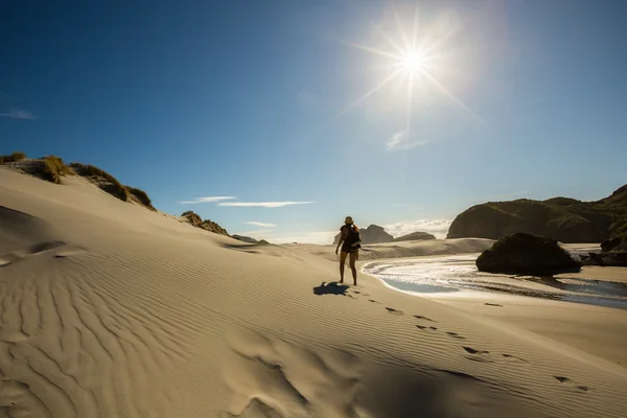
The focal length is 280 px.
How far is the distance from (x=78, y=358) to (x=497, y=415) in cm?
406

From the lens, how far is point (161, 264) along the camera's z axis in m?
5.80

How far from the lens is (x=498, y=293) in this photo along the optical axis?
11.4 m

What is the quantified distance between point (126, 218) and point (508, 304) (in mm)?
14732

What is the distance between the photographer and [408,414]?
266 cm

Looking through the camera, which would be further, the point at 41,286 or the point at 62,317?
the point at 41,286

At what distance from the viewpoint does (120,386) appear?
98.6 inches

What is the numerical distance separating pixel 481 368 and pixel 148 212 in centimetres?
1691

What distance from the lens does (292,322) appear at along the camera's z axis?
4.32 meters

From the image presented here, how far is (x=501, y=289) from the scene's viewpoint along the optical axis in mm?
12094

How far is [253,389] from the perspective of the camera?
2789mm

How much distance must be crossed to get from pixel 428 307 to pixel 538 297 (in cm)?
697

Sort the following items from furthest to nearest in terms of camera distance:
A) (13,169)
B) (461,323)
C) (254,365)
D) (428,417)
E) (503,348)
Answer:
1. (13,169)
2. (461,323)
3. (503,348)
4. (254,365)
5. (428,417)

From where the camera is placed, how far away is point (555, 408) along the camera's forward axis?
2.83 metres

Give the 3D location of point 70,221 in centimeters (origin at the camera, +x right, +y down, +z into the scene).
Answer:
(-652, 32, 757)

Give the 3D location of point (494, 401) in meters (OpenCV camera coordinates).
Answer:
(1.82, 1.94, 2.83)

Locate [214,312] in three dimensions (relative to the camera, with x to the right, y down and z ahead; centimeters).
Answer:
(-149, 156, 424)

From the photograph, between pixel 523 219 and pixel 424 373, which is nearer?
pixel 424 373

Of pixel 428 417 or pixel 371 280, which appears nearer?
pixel 428 417

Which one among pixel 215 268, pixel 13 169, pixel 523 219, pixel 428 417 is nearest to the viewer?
pixel 428 417

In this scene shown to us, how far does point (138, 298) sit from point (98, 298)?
1.60 feet

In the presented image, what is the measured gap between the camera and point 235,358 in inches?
127

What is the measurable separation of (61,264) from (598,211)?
88111 millimetres
